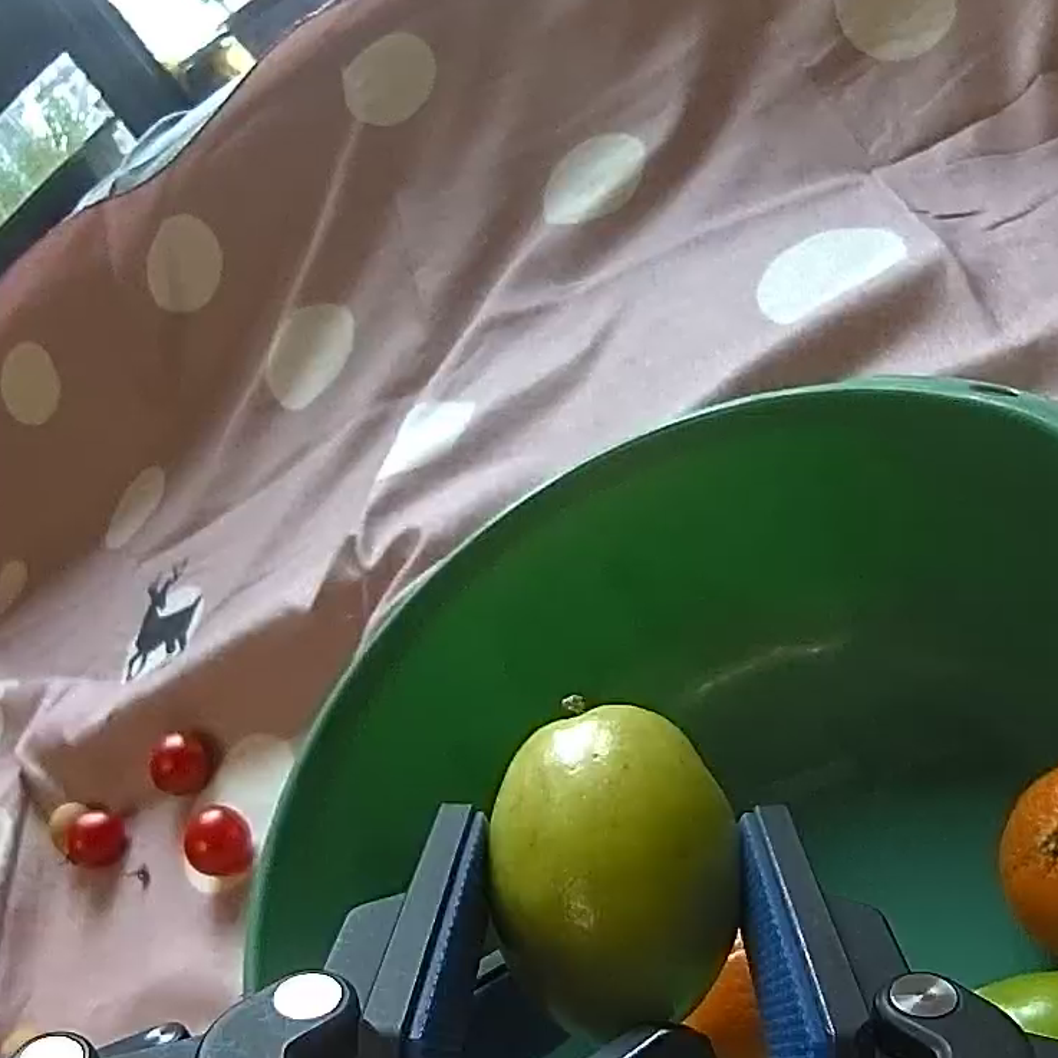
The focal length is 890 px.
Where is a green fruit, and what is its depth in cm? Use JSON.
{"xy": [616, 846], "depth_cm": 10.3}
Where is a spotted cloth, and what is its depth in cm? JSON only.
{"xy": [800, 94], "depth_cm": 40.7}
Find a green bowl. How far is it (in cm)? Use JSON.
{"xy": [887, 599], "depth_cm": 21.4}
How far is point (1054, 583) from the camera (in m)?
0.174
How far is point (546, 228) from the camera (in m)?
0.456
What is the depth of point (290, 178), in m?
0.519
